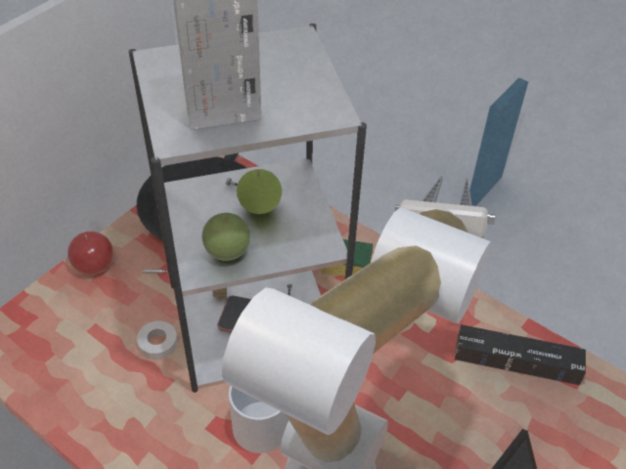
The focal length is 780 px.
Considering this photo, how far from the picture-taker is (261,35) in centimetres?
103.1

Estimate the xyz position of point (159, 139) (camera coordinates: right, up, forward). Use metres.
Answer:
(-0.175, 0.109, 0.886)

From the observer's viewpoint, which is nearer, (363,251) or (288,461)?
(288,461)

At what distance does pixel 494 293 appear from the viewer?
99.41 inches

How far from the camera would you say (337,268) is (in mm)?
1373

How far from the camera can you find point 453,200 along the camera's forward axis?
2807mm

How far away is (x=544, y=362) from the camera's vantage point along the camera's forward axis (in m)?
1.232

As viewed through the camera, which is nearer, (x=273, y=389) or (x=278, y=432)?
(x=273, y=389)

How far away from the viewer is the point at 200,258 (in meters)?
1.082

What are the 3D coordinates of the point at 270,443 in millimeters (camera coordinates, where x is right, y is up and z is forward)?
(-62, -307, 1139)

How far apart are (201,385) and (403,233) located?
20.39 inches

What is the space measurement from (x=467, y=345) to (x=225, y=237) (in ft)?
1.497

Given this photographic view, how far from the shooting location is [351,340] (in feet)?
2.229

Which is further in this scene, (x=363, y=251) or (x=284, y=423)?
(x=363, y=251)

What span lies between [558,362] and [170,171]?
793 millimetres

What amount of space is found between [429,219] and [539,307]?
68.27 inches

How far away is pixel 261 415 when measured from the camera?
1194mm
